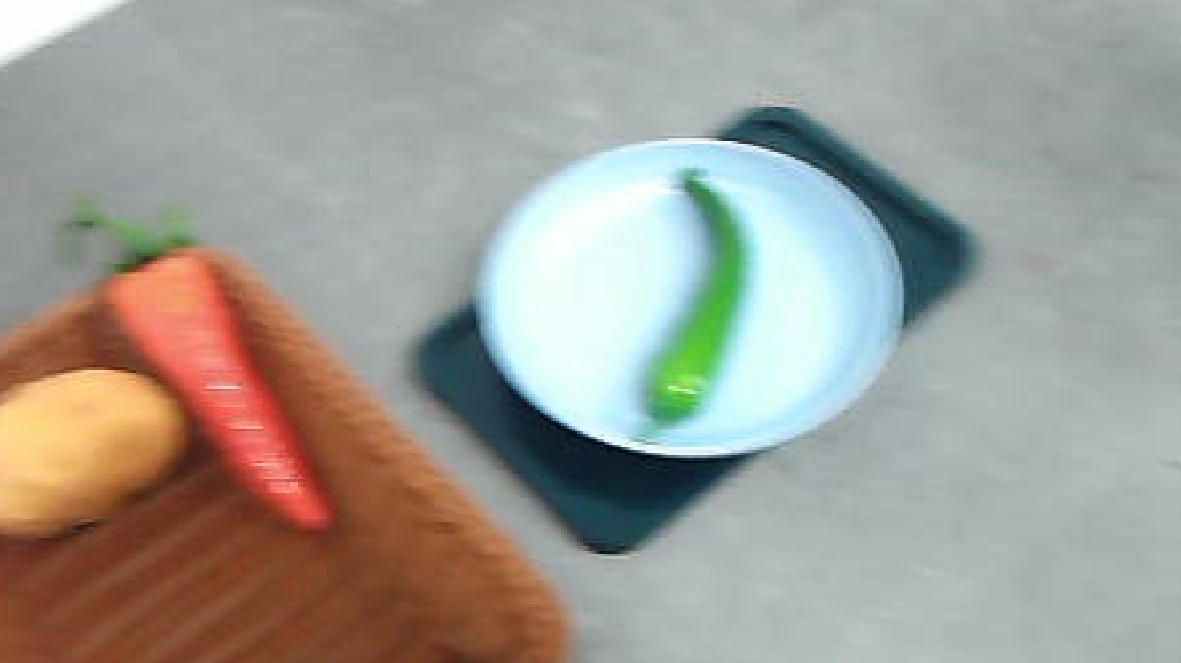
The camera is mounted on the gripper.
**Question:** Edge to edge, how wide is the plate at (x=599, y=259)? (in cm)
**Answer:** 21.3 centimeters

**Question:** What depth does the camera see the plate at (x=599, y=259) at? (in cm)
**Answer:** 63.7 centimeters

